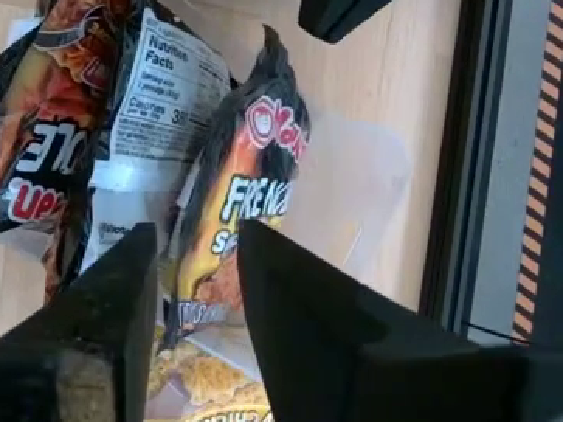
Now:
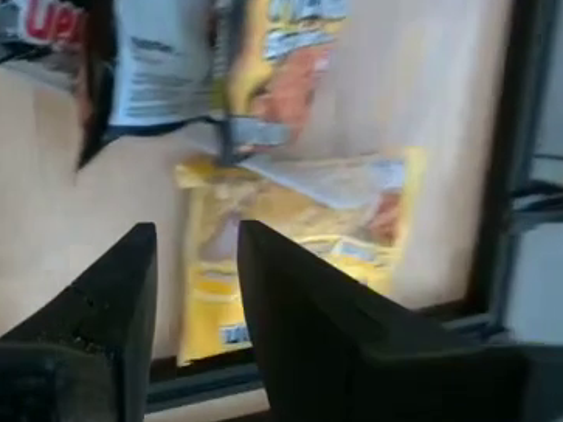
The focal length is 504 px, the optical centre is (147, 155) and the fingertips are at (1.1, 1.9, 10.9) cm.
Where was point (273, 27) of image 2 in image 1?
[223, 227]
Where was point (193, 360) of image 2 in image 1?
out of view
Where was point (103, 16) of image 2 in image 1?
[80, 206]
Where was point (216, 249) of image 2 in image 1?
[154, 408]
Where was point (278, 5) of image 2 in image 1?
[228, 210]
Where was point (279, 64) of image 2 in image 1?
[225, 257]
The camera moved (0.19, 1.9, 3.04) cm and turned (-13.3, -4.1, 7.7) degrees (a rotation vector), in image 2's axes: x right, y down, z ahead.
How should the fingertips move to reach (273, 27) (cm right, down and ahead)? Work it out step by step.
Match in image 1: (223, 227)
Lens distortion: small
With the camera's turn undone = (223, 227) rotated by (13.3, 4.1, -7.7) degrees = (261, 96)
Disparity in y = 96 - 27 = 69 px
Pixels from centre = 96 - 155 = -59 px
Depth = (focal length × move down - pixels from centre × move ahead) / disparity = (504 × 1.9 - (-59) × 3.04) / 69 = (957.6 - (-179.36)) / 69 = 1136.96 / 69 = 16.5 cm
Right of the camera = (x - centre x) × depth / focal length = (273 - 147) × 16.5 / 504 = 4.1 cm
Down from the camera = (y - centre y) × depth / focal length = (27 - 155) × 16.5 / 504 = -4.2 cm
From the fingertips = (right, down, depth) - fingertips = (4.1, -4.2, 16.5) - (1.1, 1.9, 10.9) = (3.0, -6.1, 5.6) cm
Would the fingertips close on that exact spot? no
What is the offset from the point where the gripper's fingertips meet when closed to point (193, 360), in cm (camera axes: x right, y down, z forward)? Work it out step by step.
Match in image 1: out of view, so can't triangulate
Depth by eye ≈ 28.5 cm
Right of the camera = (x - centre x) × depth / focal length = (193 - 147) × 28.5 / 504 = 2.6 cm
Down from the camera = (y - centre y) × depth / focal length = (360 - 155) × 28.5 / 504 = 11.6 cm
From the fingertips = (right, down, depth) - fingertips = (2.6, 11.6, 28.5) - (1.1, 1.9, 10.9) = (1.5, 9.7, 17.6) cm
Would the fingertips close on that exact spot? no
